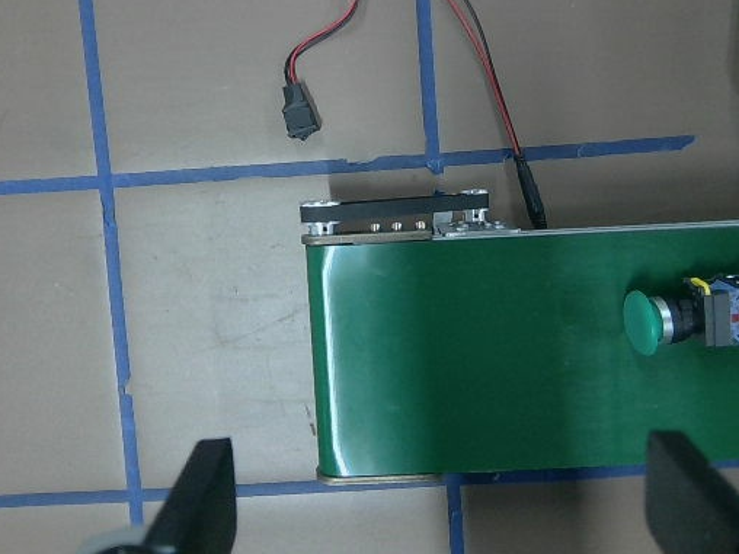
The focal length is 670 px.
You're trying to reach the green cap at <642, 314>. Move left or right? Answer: right
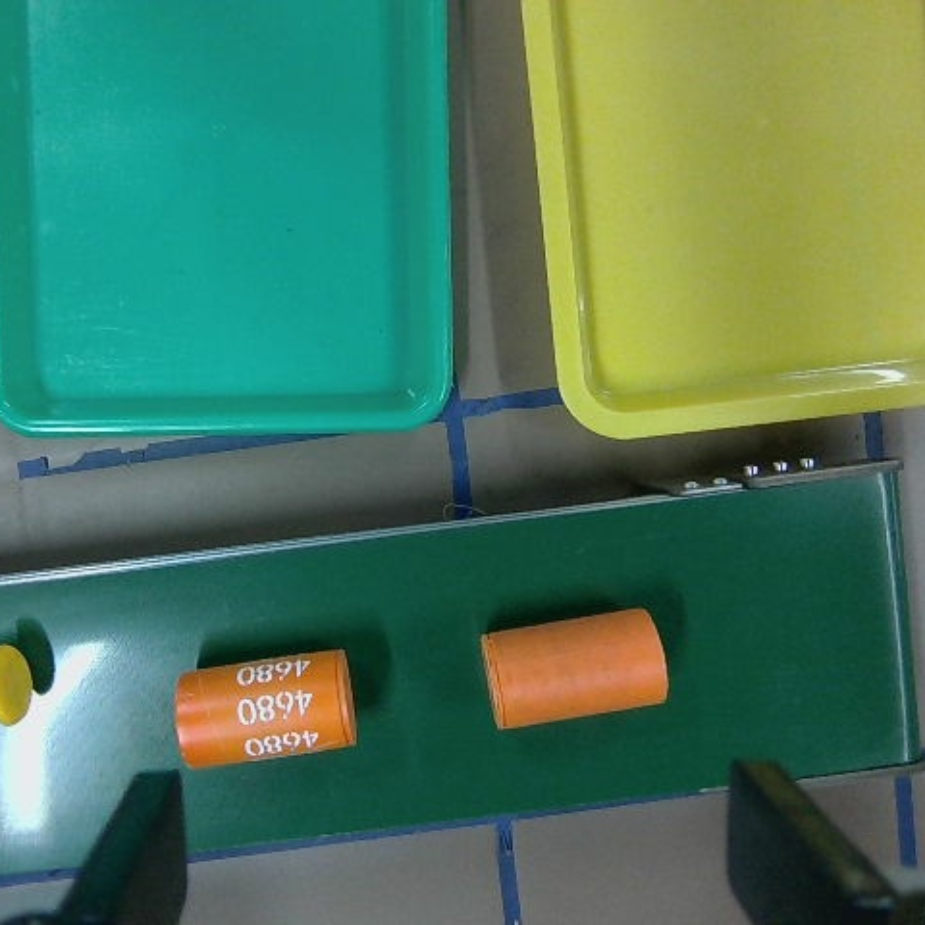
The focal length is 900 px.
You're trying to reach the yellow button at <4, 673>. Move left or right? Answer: left
